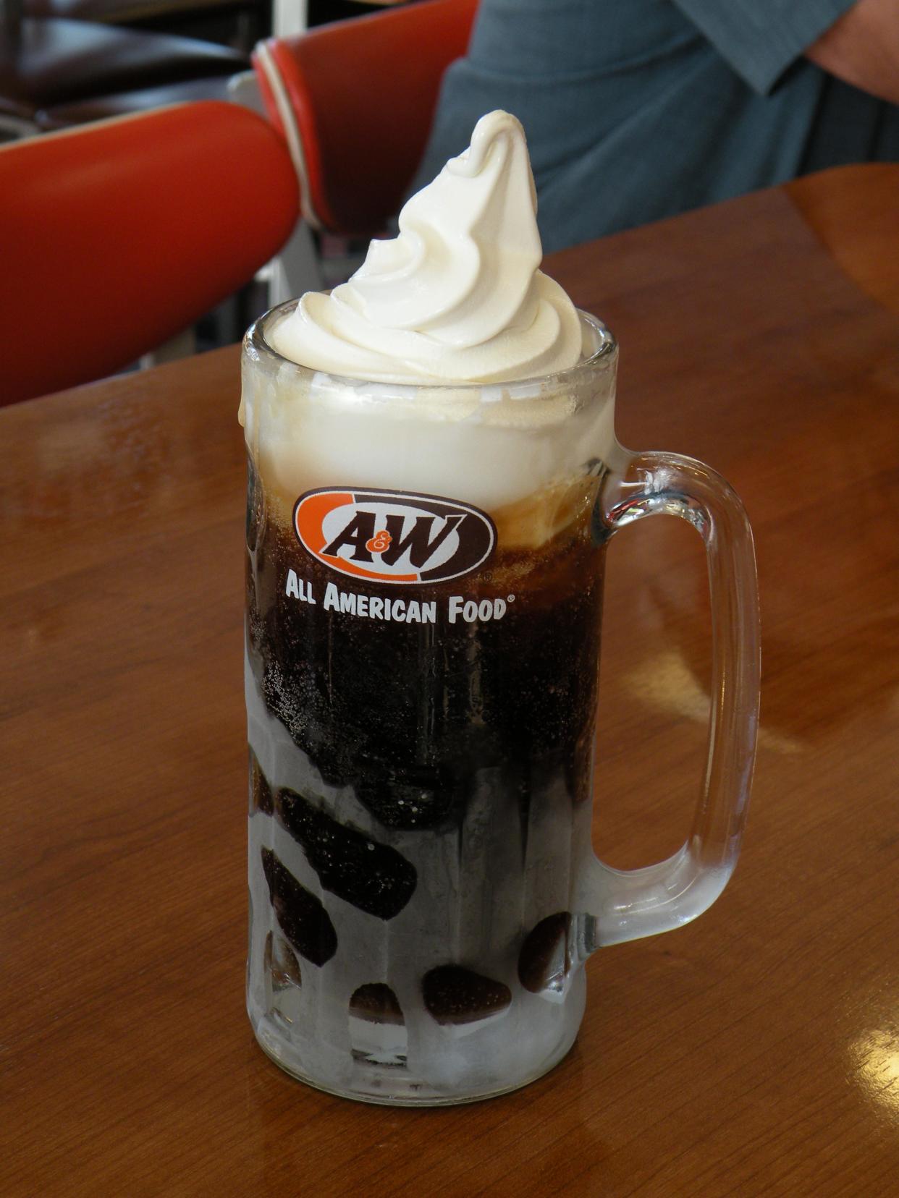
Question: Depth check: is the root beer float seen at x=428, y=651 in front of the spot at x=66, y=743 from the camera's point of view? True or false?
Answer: True

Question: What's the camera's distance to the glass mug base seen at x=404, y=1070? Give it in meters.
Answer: 0.488 m

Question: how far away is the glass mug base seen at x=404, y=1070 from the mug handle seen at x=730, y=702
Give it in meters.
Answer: 0.109 m

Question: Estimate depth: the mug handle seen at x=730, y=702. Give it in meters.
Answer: 0.495 m

